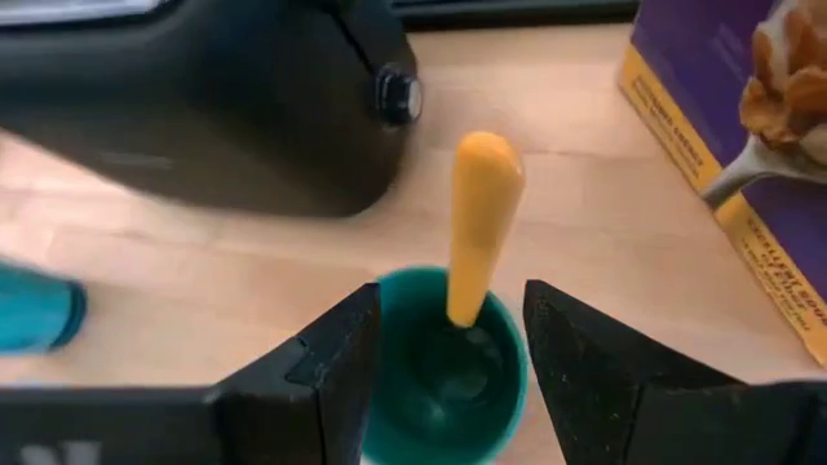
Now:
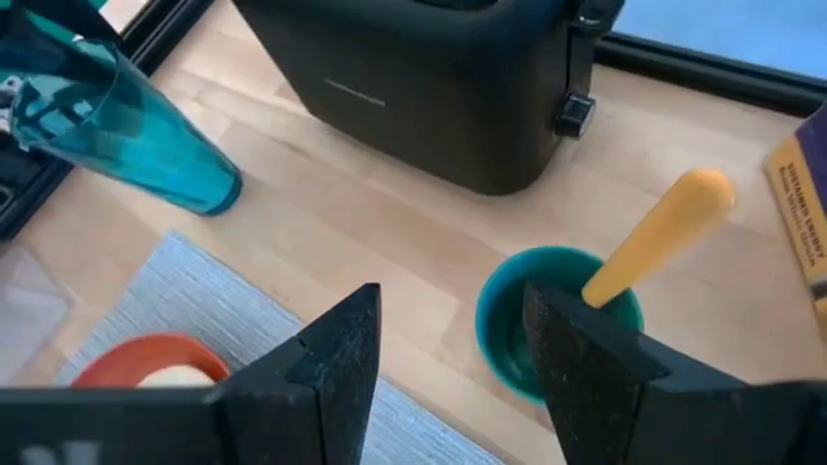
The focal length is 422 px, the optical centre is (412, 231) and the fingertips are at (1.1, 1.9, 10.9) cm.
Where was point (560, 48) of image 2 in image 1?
[328, 31]
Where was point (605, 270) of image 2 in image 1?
[453, 279]
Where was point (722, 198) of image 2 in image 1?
[503, 170]
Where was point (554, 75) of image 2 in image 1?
[341, 63]
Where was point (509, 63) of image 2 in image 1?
[257, 70]
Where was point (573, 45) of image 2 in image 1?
[348, 25]
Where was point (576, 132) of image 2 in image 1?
[408, 115]
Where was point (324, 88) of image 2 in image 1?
[113, 166]
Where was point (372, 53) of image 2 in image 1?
[111, 111]
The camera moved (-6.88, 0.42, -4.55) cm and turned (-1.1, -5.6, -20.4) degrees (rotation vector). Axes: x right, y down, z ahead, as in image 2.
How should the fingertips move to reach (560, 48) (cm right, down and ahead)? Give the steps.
Match in image 1: (328, 31)
Lens distortion: small
Corrected for the turn = (328, 31) rotated by (1.1, 5.6, 20.4) degrees = (445, 13)
Shift in x = 445 - 560 = -115 px
Pixels from centre = 445 - 412 = 33 px
Depth = (focal length * move right - pixels from centre * move ahead) / shift = (422 * (-6.88) - 33 * (-4.55)) / (-115) = (-2903.36 - (-150.15)) / (-115) = -2753.21 / (-115) = 23.9 cm
Right of the camera ≈ 8.5 cm
Down from the camera ≈ -10.5 cm
Offset = (right, down, depth) - fingertips = (8.5, -10.5, 23.9) - (1.1, 1.9, 10.9) = (7.4, -12.4, 13.0) cm
If I closed now, would that point be between the fingertips? no
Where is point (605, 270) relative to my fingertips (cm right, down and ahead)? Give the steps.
Match in image 1: (453, 279)
Lens distortion: small
Corrected for the turn = (453, 279) rotated by (1.1, 5.6, 20.4) degrees = (476, 290)
Shift in x = 476 - 605 = -129 px
Pixels from centre = 476 - 412 = 64 px
Depth = (focal length * move right - pixels from centre * move ahead) / shift = (422 * (-6.88) - 64 * (-4.55)) / (-129) = (-2903.36 - (-291.2)) / (-129) = -2612.16 / (-129) = 20.2 cm
Right of the camera = (x - centre x) * depth / focal length = (605 - 412) * 20.2 / 422 = 9.2 cm
Down from the camera = (y - centre y) * depth / focal length = (270 - 231) * 20.2 / 422 = 1.9 cm
Offset = (right, down, depth) - fingertips = (9.2, 1.9, 20.2) - (1.1, 1.9, 10.9) = (8.1, 0.0, 9.3) cm
If I closed now, would that point be between the fingertips? no
